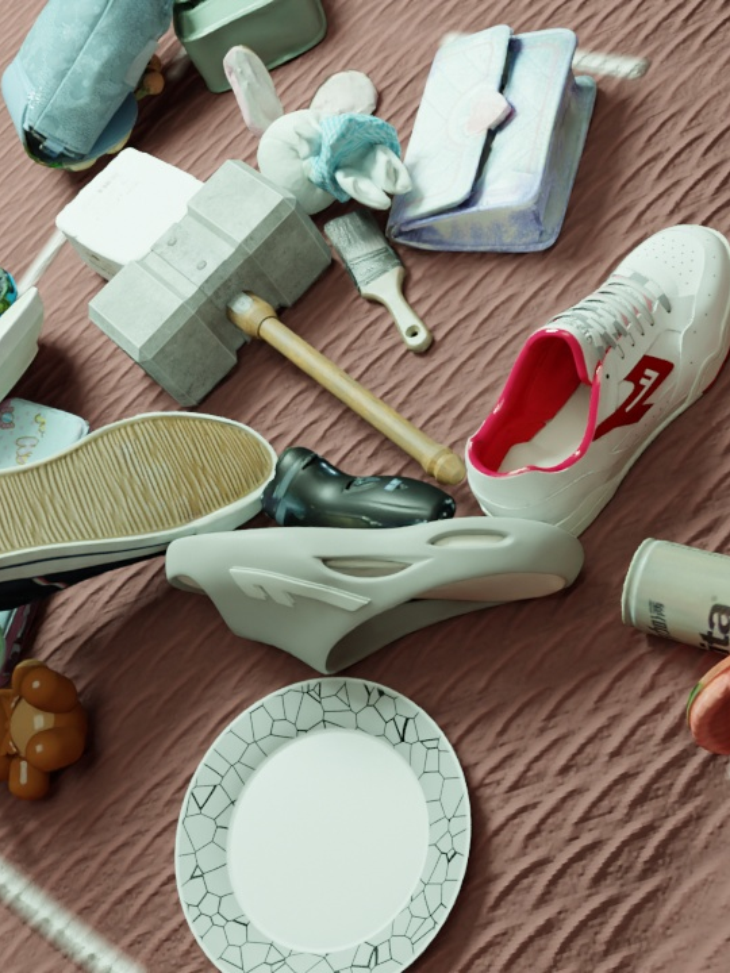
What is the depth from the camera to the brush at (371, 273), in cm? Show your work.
Opposite edges: (343, 214), (424, 352)
Physical span across the view ≈ 11.7 cm
Apparent span = √((424 − 343)² + (352 − 214)²) = 160 px
Focal length ≈ 1240 px
Distance from the camera = focal length × physical span ÷ apparent span = 1240 × 11.7 ÷ 160 = 90.7 cm
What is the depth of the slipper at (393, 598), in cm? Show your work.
Opposite edges: (167, 579), (583, 558)
Physical span across the view ≈ 25.3 cm
Apparent span = √((583 − 167)² + (579 − 558)²) = 417 px
Distance from the camera = focal length × physical span ÷ apparent span = 1240 × 25.3 ÷ 417 = 75.2 cm
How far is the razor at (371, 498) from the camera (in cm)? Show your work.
Opposite edges: (275, 465), (454, 516)
Physical span across the view ≈ 11.9 cm
Apparent span = √((454 − 275)² + (516 − 465)²) = 186 px
Distance from the camera = focal length × physical span ÷ apparent span = 1240 × 11.9 ÷ 186 = 79.3 cm
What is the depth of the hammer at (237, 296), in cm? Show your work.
Opposite edges: (120, 154), (454, 486)
Physical span across the view ≈ 32.5 cm
Apparent span = √((454 − 120)² + (486 − 154)²) = 471 px
Distance from the camera = focal length × physical span ÷ apparent span = 1240 × 32.5 ÷ 471 = 85.6 cm
